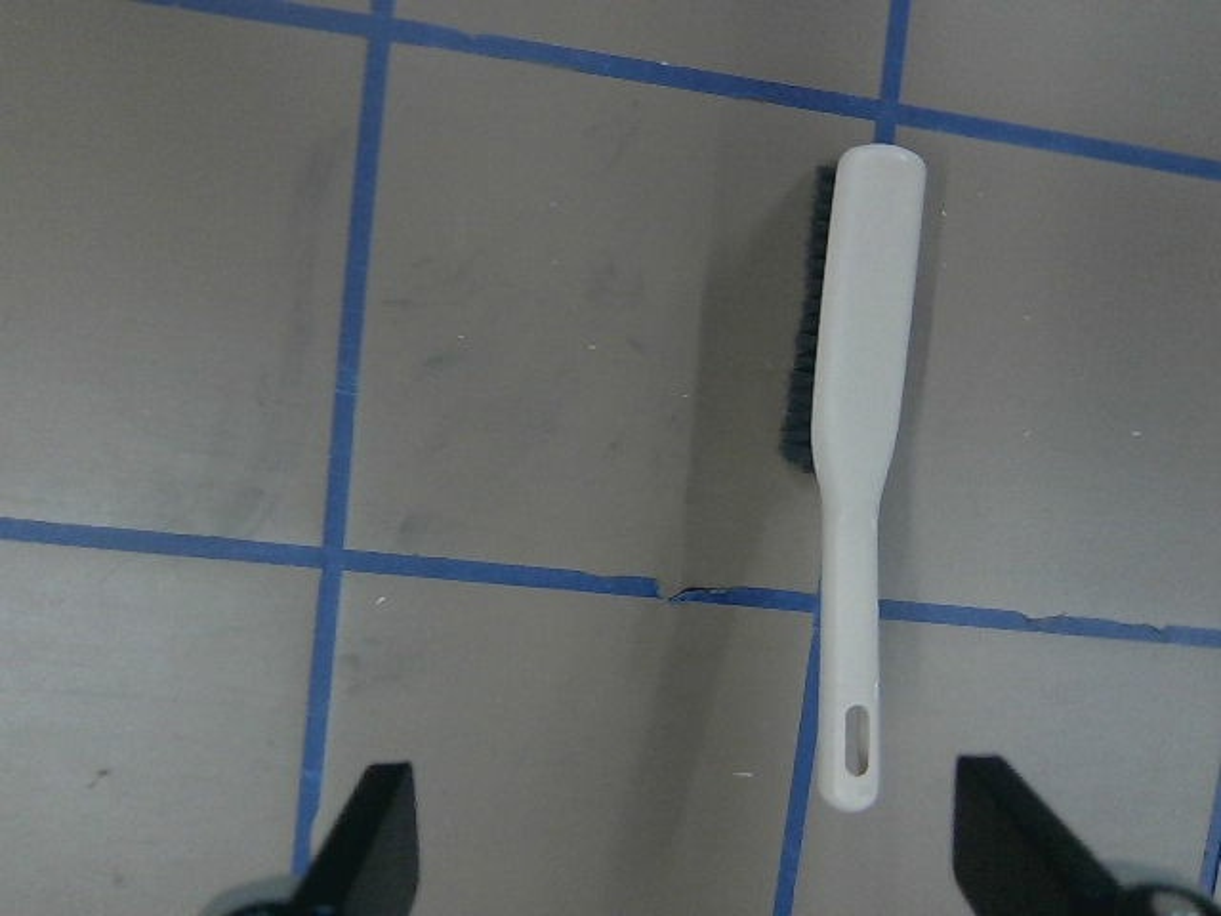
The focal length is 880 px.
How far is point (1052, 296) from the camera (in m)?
0.436
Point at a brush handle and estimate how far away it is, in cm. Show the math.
Location: (880, 180)
Endpoints: (829, 801), (879, 146)
Apparent span = √((879 − 829)² + (801 − 146)²) = 657 px
Actual span ≈ 26.9 cm
Depth = focal length × actual span / apparent span = 880 × 26.9 / 657 = 36.0 cm
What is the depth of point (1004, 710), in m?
0.454
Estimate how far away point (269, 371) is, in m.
0.396
